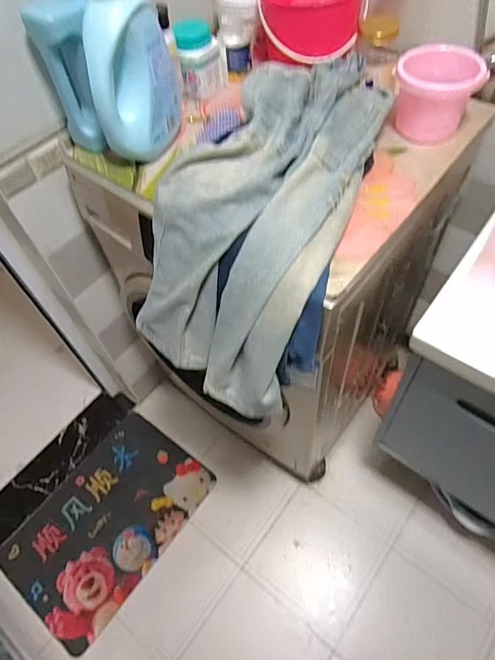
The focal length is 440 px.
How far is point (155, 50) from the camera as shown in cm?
69.3

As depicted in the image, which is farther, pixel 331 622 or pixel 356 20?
pixel 331 622

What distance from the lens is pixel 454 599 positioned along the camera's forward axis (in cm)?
116.9

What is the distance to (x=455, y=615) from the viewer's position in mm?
1153

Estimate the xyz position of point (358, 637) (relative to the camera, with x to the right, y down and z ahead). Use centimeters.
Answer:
(29.2, 80.7, 114.1)

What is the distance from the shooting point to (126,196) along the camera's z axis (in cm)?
75.7

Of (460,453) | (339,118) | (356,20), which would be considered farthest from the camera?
(460,453)

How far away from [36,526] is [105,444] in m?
0.308

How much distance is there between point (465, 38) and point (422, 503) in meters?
1.154

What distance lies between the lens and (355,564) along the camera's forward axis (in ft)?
4.045

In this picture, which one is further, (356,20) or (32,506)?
(32,506)

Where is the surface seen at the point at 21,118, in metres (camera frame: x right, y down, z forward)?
(-0.398, -0.373, 0.767)

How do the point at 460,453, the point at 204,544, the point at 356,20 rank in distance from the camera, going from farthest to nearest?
the point at 204,544, the point at 460,453, the point at 356,20

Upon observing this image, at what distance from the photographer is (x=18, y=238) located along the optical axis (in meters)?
0.990

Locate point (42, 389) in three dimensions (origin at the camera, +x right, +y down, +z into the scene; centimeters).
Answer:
(-74.0, 21.3, 156.8)

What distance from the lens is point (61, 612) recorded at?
1.214 meters

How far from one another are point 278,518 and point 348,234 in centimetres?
96.3

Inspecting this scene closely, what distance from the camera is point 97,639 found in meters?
1.171

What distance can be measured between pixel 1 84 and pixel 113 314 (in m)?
0.593

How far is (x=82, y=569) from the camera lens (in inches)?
50.07

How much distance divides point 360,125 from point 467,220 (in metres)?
0.509

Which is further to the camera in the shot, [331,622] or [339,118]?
[331,622]

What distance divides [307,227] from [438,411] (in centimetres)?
79.1
